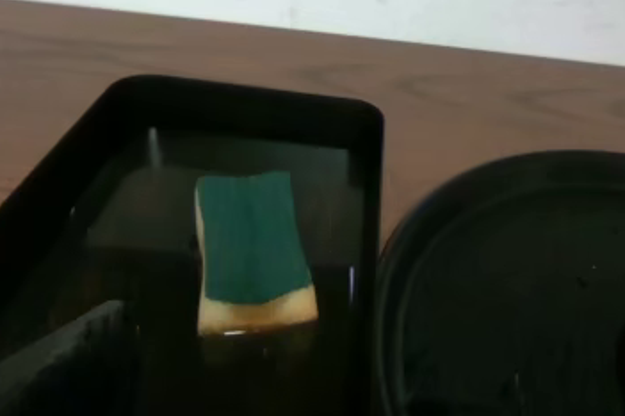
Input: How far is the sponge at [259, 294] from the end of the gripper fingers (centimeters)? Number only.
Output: 18.9
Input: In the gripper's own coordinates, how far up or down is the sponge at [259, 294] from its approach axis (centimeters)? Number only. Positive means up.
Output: -11.6
